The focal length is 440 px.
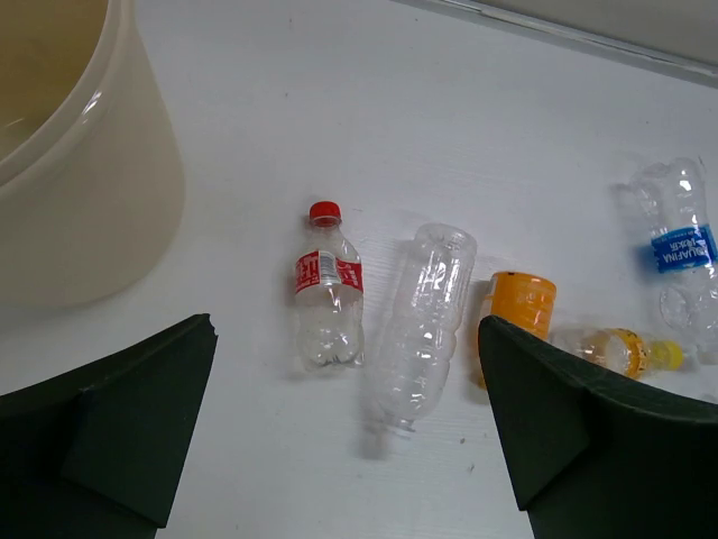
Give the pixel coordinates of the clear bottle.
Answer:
[421,327]

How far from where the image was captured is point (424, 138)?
19.05 inches

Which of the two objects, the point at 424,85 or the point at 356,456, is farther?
the point at 424,85

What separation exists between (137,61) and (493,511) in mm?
454

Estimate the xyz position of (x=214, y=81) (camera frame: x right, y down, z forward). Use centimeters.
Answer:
(-15.2, -20.0, 44.9)

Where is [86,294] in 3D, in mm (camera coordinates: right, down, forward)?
(-216, 15, 342)

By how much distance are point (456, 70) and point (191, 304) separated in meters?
0.394

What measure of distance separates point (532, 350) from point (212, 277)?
1.158 feet

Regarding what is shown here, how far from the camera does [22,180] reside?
0.580 feet

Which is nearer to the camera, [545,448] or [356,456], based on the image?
[545,448]

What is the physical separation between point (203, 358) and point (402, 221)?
34.0 centimetres

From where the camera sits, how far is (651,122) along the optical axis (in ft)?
1.815

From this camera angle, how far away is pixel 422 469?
410mm

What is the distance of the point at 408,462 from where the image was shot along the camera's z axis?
40.9 centimetres

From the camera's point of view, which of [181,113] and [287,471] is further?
[181,113]

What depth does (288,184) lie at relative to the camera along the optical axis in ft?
1.450

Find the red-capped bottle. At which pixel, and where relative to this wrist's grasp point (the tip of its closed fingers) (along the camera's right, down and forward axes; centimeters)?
[329, 290], offset (-2.2, -0.4, 22.3)

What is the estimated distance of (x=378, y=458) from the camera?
1.327 ft

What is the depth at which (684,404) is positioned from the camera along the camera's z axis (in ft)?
0.239
